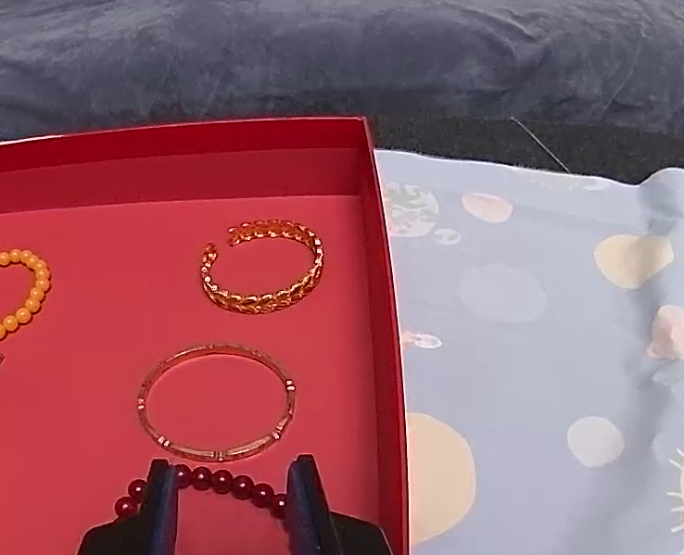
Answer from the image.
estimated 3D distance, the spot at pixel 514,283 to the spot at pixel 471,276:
2.2 cm.
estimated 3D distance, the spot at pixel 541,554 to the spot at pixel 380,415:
7.6 cm.
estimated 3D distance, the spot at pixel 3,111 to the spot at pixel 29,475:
74.9 cm.
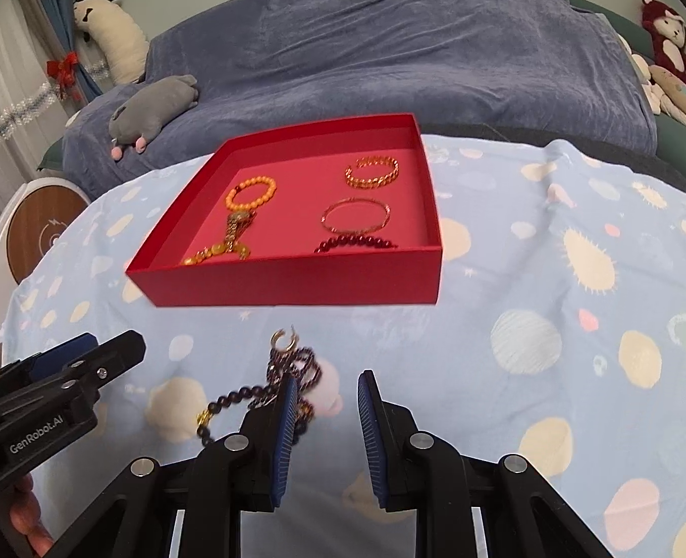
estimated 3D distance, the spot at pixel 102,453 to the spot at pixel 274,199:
29.3 cm.
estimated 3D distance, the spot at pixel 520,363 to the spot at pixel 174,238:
30.9 cm.
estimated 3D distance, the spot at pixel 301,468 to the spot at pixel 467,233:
21.3 cm.
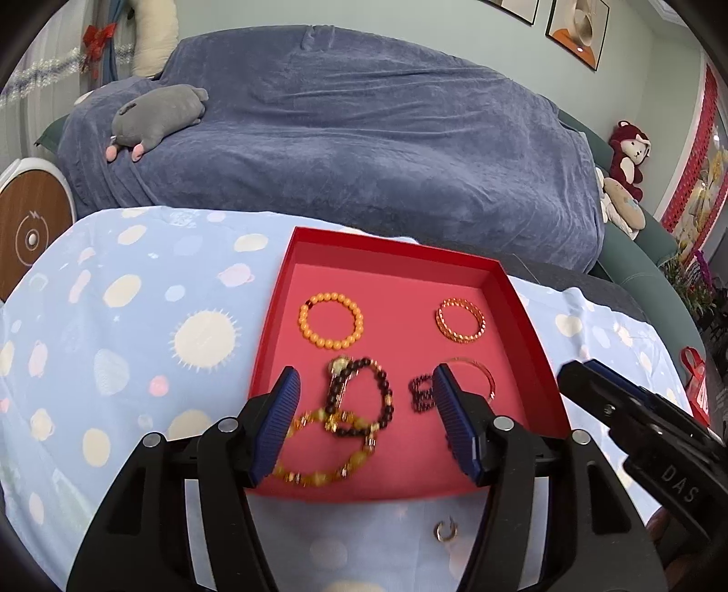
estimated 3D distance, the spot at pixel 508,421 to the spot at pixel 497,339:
23.4 cm.
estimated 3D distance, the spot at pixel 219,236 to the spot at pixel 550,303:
48.1 cm.
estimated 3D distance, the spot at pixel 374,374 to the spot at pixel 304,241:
15.3 cm.
